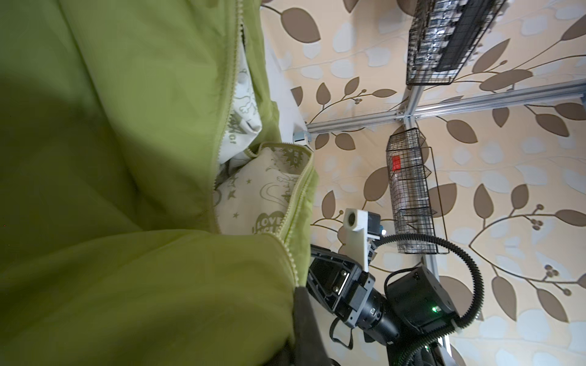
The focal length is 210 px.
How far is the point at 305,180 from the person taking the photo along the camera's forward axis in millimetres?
216

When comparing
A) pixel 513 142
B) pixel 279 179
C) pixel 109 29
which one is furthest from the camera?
pixel 513 142

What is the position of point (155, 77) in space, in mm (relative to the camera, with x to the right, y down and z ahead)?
(-94, -68, 140)

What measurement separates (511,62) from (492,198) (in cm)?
39.2

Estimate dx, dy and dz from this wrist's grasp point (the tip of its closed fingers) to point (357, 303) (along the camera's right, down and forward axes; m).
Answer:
(0.082, 0.090, 0.163)

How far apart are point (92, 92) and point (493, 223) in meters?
0.963

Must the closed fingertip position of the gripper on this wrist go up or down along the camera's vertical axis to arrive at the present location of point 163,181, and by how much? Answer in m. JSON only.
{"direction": "up", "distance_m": 0.052}

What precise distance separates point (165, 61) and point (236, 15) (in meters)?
0.063

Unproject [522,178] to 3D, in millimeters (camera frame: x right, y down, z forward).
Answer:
(753, -13, 670)

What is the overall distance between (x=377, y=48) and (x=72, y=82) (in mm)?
647

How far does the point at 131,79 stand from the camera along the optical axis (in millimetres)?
135

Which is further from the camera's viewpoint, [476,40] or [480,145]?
[480,145]

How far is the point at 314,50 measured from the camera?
1.893ft

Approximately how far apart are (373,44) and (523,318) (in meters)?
0.843

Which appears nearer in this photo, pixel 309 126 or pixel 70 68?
pixel 70 68

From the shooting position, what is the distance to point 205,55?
0.509ft

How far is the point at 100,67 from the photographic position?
13.0 cm

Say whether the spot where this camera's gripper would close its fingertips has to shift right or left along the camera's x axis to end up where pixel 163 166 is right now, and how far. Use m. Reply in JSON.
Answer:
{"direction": "left", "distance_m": 0.099}

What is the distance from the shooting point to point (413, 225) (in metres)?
0.688

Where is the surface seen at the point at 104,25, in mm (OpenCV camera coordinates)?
(-118, -92, 127)

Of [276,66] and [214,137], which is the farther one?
[276,66]

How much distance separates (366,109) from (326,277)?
0.716m

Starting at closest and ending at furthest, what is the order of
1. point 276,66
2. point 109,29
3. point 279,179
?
point 109,29 → point 279,179 → point 276,66

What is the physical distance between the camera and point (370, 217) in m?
0.324

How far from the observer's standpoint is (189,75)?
15.0 cm

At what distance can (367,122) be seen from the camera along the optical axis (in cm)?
86.2

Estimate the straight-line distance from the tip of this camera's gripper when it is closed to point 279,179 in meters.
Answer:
0.143
